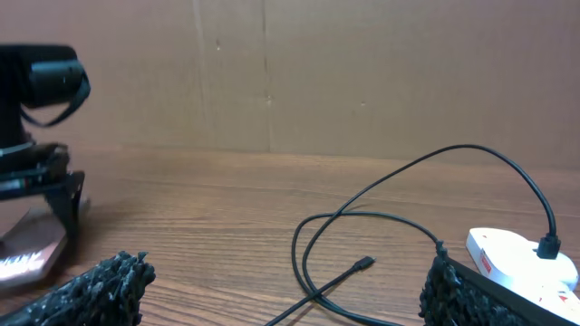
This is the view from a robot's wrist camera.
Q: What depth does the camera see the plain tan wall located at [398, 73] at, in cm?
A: 54.6 cm or so.
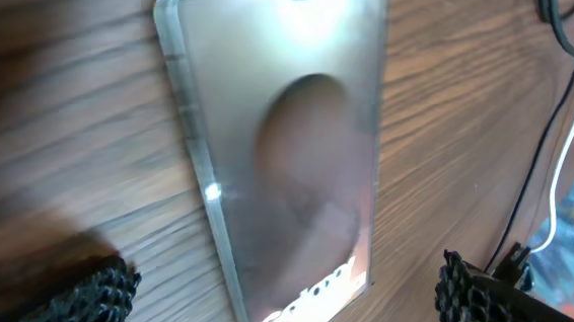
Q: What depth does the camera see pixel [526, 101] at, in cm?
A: 29.1 cm or so.
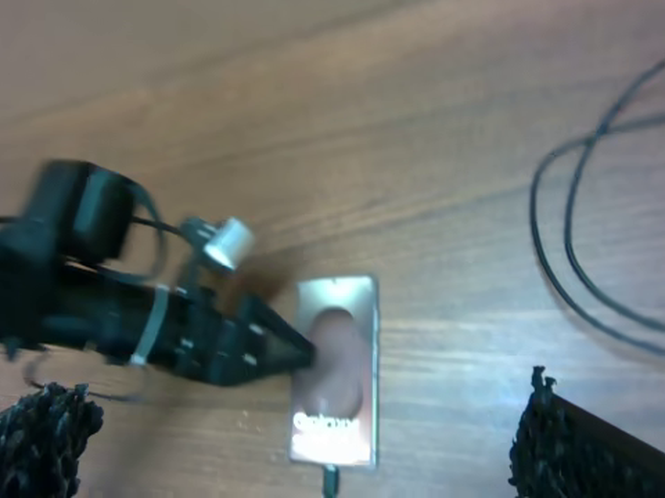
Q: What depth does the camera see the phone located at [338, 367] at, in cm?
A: 40.5 cm or so.
